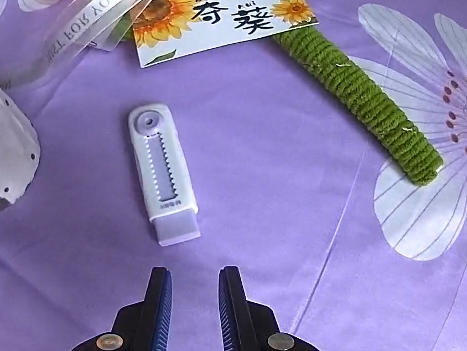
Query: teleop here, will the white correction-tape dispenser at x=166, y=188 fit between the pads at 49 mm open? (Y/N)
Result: Y.
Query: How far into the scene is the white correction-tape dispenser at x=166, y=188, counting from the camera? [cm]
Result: 16.6 cm.
